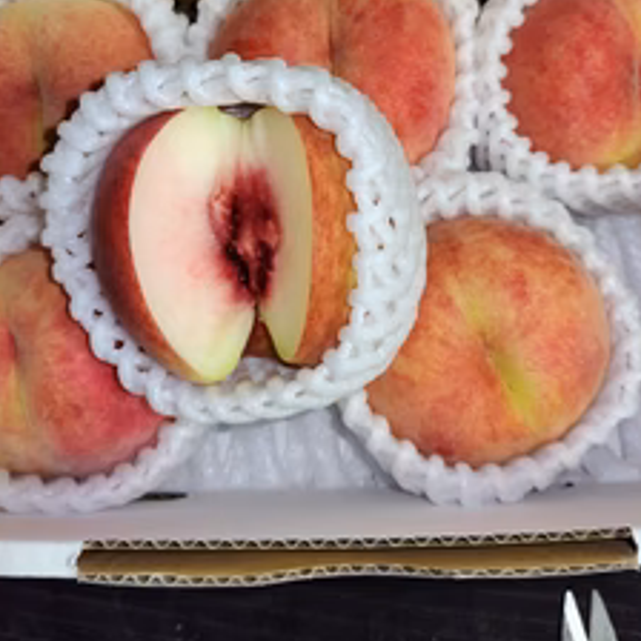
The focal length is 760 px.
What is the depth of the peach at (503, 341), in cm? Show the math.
Edges: (540, 229), (449, 464)
Physical span ≈ 8.7 cm
Span in pixels = √((540 - 449)² + (464 - 229)²) = 252 px
Depth = focal length × physical span / span in pixels = 760 × 8.7 / 252 = 26.2 cm
